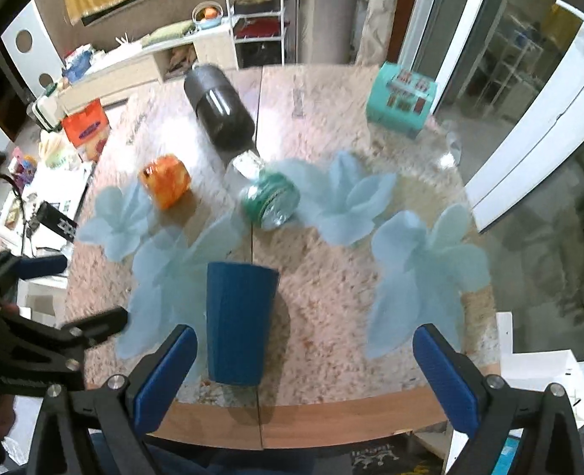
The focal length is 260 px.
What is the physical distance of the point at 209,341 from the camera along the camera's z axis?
22.9 cm

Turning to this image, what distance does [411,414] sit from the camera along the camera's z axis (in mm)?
229

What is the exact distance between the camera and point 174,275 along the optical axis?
30.4cm

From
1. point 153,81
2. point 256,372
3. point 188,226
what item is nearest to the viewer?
point 256,372

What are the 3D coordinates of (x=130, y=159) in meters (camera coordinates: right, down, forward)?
(-0.289, -0.142, 0.385)

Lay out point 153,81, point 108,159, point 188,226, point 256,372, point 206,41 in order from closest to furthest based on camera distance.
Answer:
point 256,372, point 188,226, point 108,159, point 206,41, point 153,81

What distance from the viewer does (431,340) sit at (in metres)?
0.09

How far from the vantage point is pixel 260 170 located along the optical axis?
28.4cm

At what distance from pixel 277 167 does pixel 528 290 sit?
1.35 metres

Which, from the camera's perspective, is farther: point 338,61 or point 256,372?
point 338,61

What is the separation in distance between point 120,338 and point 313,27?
5.430 ft

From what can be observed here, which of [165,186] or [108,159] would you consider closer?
[165,186]

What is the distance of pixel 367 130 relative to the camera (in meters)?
0.39

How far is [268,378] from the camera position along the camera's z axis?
0.26 meters

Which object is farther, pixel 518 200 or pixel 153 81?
pixel 153 81

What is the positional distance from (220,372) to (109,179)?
0.38 metres

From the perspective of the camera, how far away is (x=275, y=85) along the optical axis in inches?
17.29

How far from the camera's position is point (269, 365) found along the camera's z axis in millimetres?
262

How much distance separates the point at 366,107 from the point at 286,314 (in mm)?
315

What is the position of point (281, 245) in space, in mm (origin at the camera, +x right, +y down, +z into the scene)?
(-13, 10, 315)

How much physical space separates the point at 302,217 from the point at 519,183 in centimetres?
61.2

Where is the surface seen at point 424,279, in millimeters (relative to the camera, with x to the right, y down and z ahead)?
(165, 52, 292)

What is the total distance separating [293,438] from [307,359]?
0.322 feet
